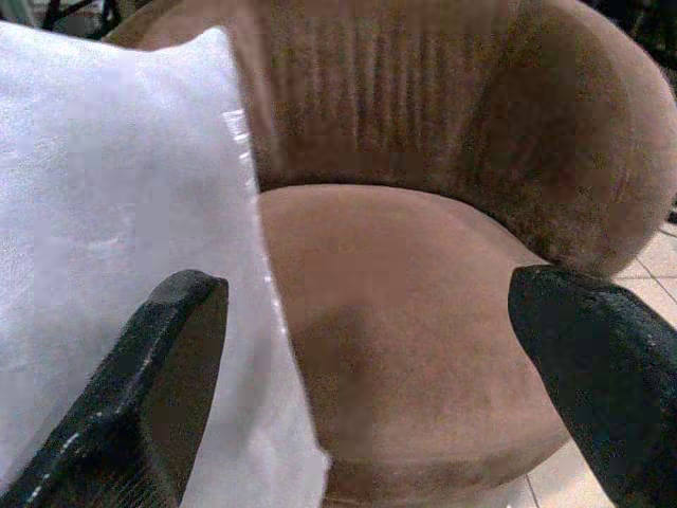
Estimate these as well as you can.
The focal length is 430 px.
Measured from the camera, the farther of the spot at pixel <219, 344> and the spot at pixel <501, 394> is the spot at pixel <501, 394>.
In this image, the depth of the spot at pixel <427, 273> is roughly 22.4 in.
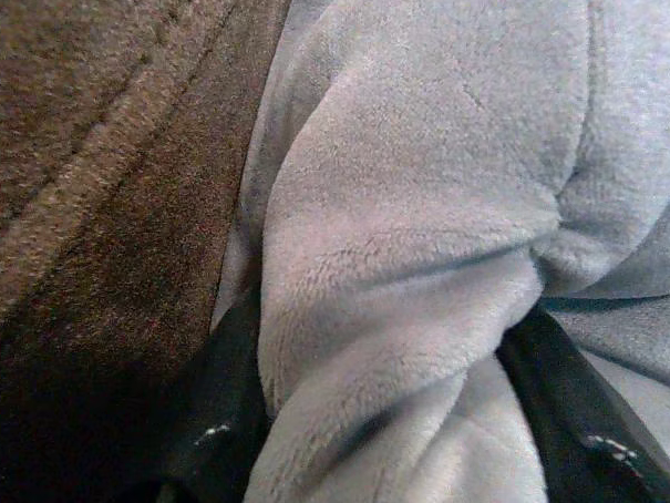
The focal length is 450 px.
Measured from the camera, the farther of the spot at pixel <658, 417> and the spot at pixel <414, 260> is the spot at pixel <658, 417>.
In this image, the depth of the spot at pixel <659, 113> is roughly 2.5 in.
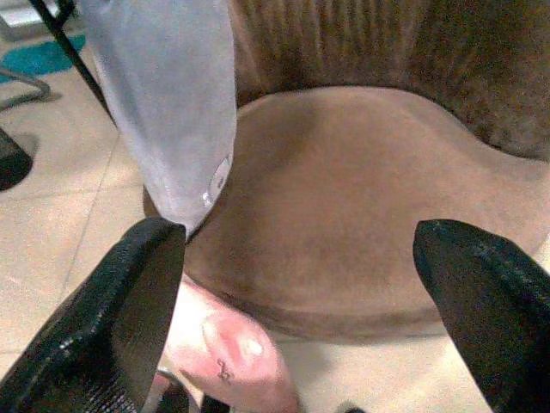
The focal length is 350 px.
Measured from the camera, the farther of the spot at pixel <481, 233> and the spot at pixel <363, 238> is the spot at pixel <363, 238>.
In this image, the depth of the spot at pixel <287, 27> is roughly 27.3 in.
